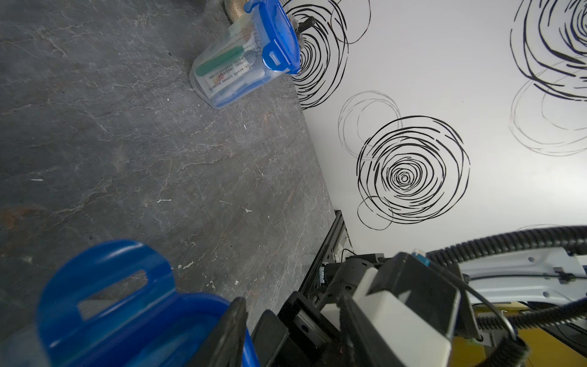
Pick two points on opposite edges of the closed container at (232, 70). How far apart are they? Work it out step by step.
Physical size ≈ 15.9 cm
Edge pixels: (189, 74), (293, 27)
Apparent size = √((293 − 189)² + (74 − 27)²) = 114 px
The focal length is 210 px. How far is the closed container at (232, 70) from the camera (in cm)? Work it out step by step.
Distance from the camera = focal length × physical size / apparent size = 210 × 15.9 / 114 = 29.3 cm
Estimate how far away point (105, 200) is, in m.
0.183
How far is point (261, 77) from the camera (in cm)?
27.9
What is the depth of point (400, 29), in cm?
57.0
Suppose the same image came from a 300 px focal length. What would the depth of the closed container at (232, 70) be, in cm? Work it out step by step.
Distance from the camera = focal length × physical size / apparent size = 300 × 15.9 / 114 = 41.8 cm
